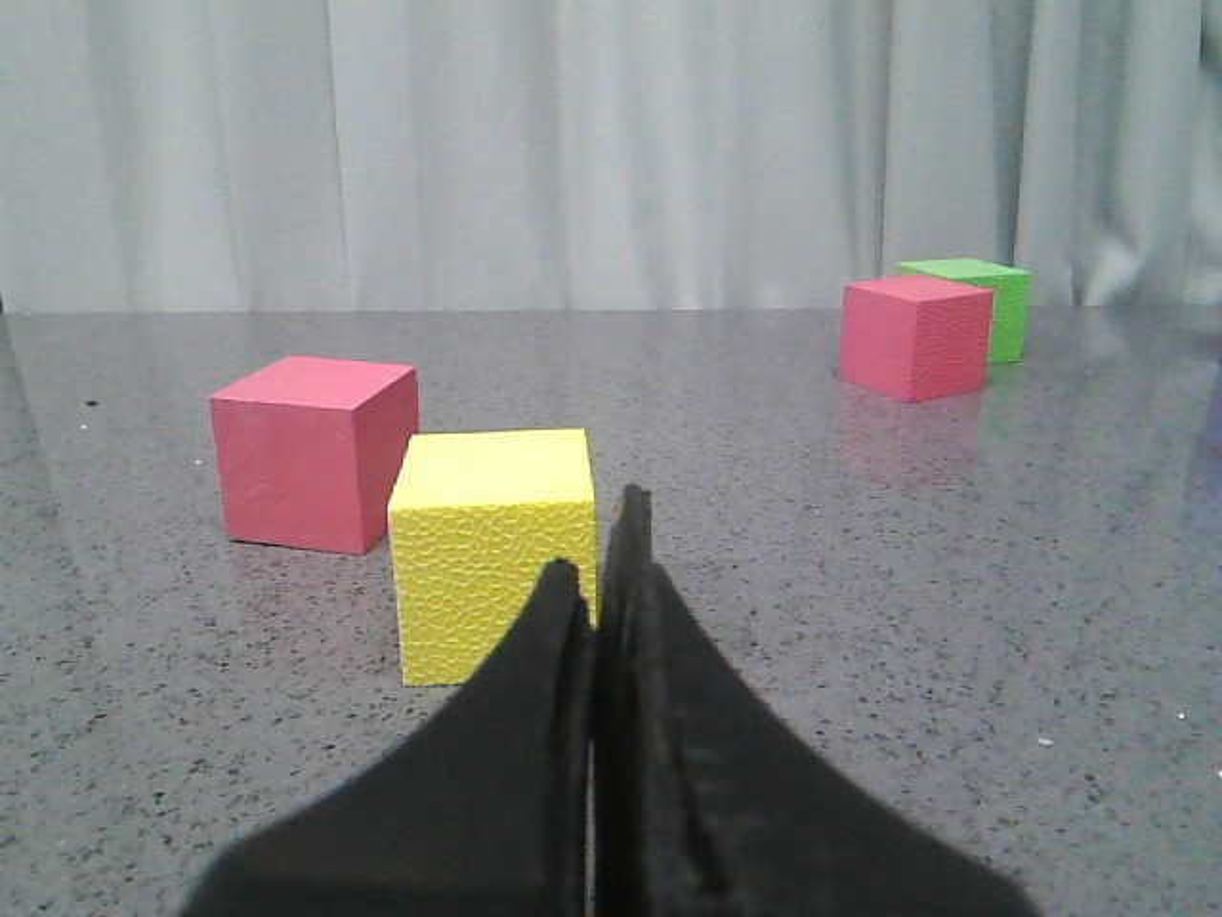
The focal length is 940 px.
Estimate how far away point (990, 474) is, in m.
0.440
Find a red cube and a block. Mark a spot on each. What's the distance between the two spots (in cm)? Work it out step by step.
Red cube: pixel (913, 333), depth ≈ 52.8 cm
Block: pixel (312, 430), depth ≈ 35.4 cm
Gap across the image ≈ 28.6 cm
Depth gap = 52.8 − 35.4 = 17.4 cm
Total distance = √(gap across the image² + depth gap²) = √(28.6² + 17.4²) = 33.5 cm
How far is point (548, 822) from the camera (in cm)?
6.1
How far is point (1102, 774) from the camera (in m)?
0.249
